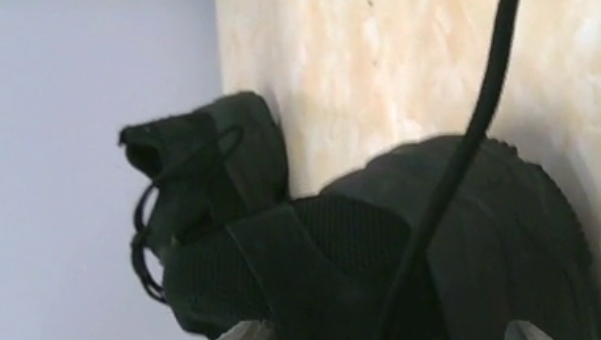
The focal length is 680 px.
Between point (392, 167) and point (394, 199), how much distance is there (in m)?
0.017

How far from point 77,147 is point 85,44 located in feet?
0.393

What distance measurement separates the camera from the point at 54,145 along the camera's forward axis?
2.659ft

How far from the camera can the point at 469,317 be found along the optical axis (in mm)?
162

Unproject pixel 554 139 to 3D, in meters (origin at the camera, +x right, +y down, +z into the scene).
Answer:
(0.079, -0.010, 0.205)

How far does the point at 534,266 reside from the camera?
0.556ft

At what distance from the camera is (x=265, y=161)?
523 mm

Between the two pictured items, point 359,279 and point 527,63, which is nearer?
point 359,279

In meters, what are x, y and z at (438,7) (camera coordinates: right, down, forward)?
(0.057, -0.067, 0.282)

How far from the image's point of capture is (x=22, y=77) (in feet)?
2.683

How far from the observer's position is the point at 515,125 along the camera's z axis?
228 millimetres

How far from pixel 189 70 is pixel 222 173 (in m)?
0.381

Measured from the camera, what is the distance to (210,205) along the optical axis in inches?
19.45

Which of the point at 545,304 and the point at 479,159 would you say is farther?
the point at 479,159

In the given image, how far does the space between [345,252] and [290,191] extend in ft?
1.166

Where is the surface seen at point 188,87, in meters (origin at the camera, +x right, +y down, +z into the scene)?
(-0.130, -0.096, 0.860)

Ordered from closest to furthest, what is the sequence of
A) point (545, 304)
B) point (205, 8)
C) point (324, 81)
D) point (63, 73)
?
point (545, 304), point (324, 81), point (63, 73), point (205, 8)

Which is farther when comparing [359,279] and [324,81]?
[324,81]

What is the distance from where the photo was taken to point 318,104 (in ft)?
1.475

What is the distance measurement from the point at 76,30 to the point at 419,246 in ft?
2.446

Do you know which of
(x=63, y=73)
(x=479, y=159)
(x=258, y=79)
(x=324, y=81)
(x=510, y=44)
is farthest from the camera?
(x=63, y=73)

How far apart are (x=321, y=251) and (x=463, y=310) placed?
4.0cm

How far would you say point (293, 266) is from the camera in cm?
17.7
